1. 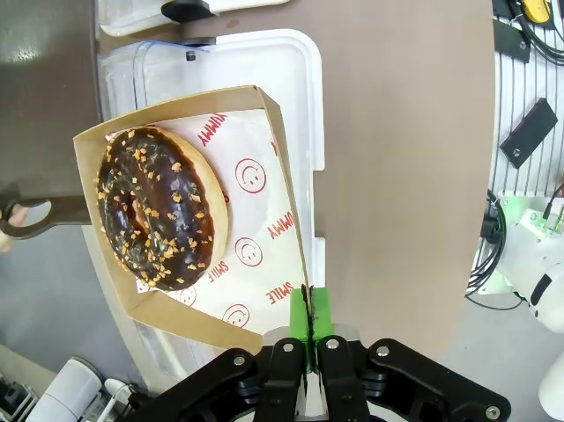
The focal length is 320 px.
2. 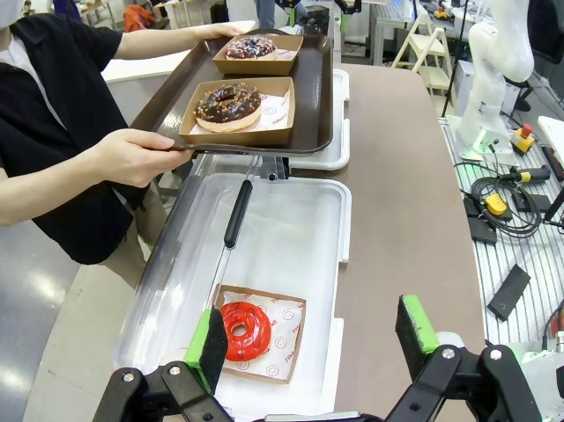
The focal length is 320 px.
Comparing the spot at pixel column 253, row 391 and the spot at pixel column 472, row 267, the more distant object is the spot at pixel column 472, row 267.
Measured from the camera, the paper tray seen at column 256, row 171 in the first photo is 143 mm away.
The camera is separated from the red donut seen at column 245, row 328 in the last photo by 447 mm.
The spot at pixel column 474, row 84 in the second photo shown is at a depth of 790 mm.
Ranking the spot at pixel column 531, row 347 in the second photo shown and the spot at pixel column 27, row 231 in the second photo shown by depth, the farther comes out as the spot at pixel column 27, row 231 in the second photo shown.
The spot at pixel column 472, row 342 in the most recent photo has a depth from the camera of 420 mm.
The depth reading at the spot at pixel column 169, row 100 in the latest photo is 537 mm.
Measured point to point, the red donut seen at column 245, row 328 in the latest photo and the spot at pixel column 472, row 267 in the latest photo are 409 mm apart.
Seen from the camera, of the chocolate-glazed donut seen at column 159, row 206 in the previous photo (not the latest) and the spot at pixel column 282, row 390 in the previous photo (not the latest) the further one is the chocolate-glazed donut seen at column 159, row 206 in the previous photo (not the latest).
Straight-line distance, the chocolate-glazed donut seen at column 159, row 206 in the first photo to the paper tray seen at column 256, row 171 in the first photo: 47 mm.
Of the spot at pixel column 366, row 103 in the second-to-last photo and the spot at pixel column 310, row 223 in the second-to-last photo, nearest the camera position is the spot at pixel column 366, row 103 in the second-to-last photo.
